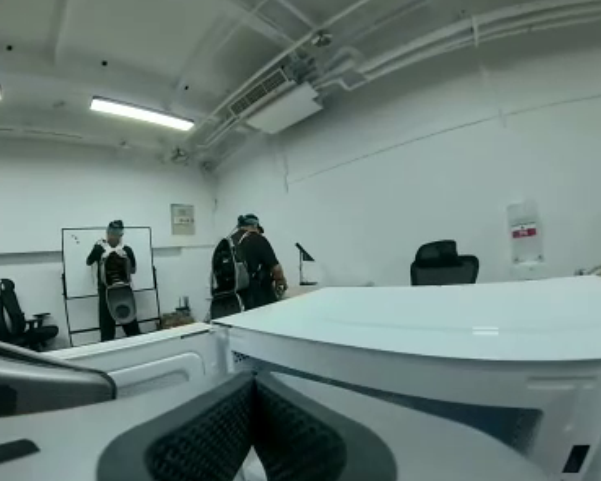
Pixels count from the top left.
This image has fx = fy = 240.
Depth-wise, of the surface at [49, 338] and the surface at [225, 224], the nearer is the surface at [49, 338].
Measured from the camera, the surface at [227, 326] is 0.25m away.
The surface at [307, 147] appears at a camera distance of 3.17m.
